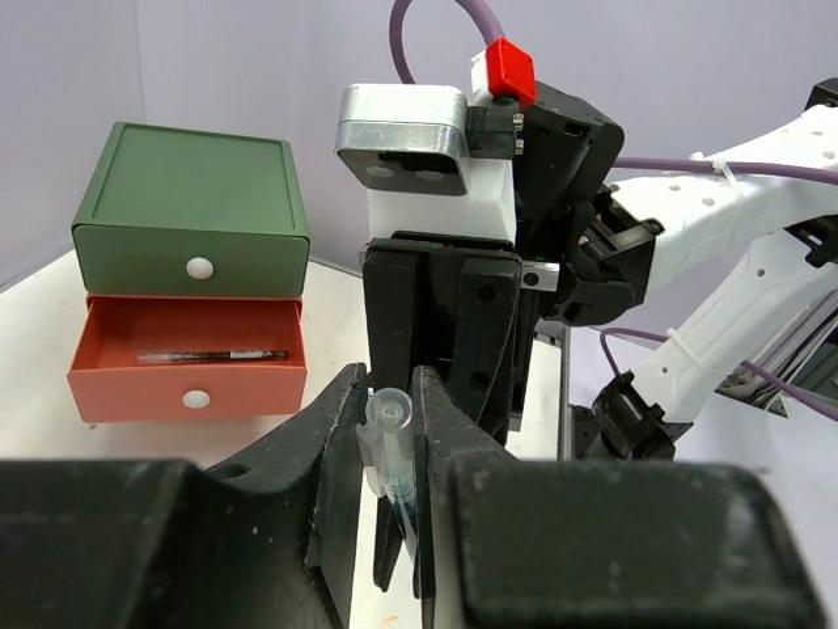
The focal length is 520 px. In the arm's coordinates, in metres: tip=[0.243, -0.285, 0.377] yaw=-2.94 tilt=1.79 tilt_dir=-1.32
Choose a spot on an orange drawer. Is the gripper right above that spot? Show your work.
Orange drawer: at (114, 387)
Going straight down, the gripper lands at: (330, 596)
Offset right in the image ≈ -0.186 m
Offset up in the image ≈ 0.180 m
Image right, in the arm's axes = (cos(yaw), sin(yaw)) = (cos(-2.94), sin(-2.94)) = (-0.980, -0.200)
Image up, in the arm's axes = (-sin(yaw), cos(yaw)) = (0.200, -0.980)
Move = offset right * image right + offset up * image up = -0.186 * (-0.980, -0.200) + 0.180 * (0.200, -0.980) = (0.218, -0.139) m
New position = tip + move = (0.243, -0.285) + (0.218, -0.139) = (0.461, -0.424) m
Distance to move = sqrt(0.218^2 + (-0.139)^2) = 0.259 m
Lined up (within 0.02 m)? 0.259 >= 0.02, so no
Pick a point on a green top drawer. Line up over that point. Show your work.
Green top drawer: at (190, 212)
Going straight down, the gripper lands at: (330, 596)
Offset right in the image ≈ -0.163 m
Offset up in the image ≈ 0.298 m
Image right, in the arm's axes = (cos(yaw), sin(yaw)) = (cos(-2.94), sin(-2.94)) = (-0.980, -0.200)
Image up, in the arm's axes = (-sin(yaw), cos(yaw)) = (0.200, -0.980)
Move = offset right * image right + offset up * image up = -0.163 * (-0.980, -0.200) + 0.298 * (0.200, -0.980) = (0.219, -0.259) m
New position = tip + move = (0.243, -0.285) + (0.219, -0.259) = (0.462, -0.544) m
Distance to move = sqrt(0.219^2 + (-0.259)^2) = 0.339 m
Lined up already (within 0.02 m)? 0.339 >= 0.02, so no
